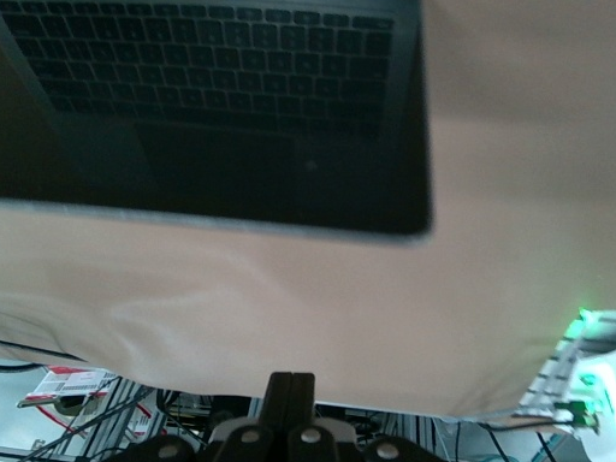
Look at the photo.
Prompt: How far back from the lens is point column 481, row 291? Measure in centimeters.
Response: 46.5 centimeters

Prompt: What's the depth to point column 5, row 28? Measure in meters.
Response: 0.255 meters

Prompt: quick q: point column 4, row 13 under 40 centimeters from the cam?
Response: yes

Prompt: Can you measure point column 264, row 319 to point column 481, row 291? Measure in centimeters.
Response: 24.3 centimeters

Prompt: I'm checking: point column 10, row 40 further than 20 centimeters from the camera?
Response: yes

